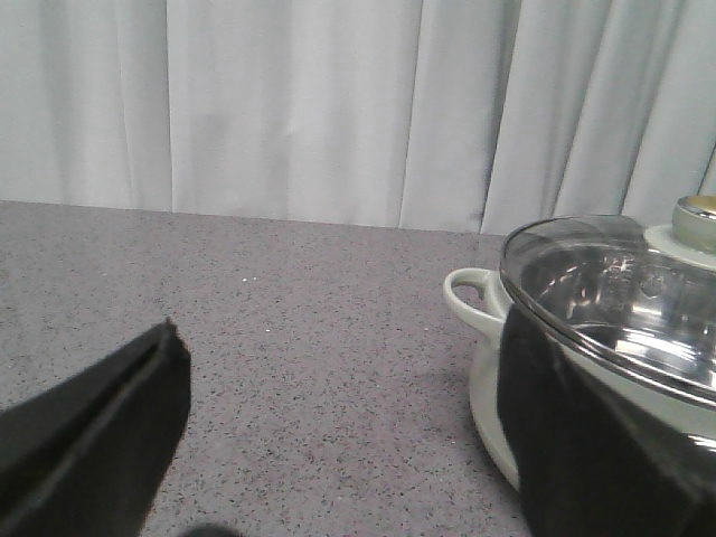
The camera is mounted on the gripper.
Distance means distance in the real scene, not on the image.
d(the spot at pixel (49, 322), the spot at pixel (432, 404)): 35.6 cm.
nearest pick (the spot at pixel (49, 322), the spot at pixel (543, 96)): The spot at pixel (49, 322).
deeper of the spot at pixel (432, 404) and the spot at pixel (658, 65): The spot at pixel (658, 65).
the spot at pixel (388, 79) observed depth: 69.0 cm.
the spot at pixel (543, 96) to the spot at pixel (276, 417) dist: 51.2 cm.
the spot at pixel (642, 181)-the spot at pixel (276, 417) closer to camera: The spot at pixel (276, 417).
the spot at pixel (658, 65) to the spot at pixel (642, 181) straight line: 15.0 cm.
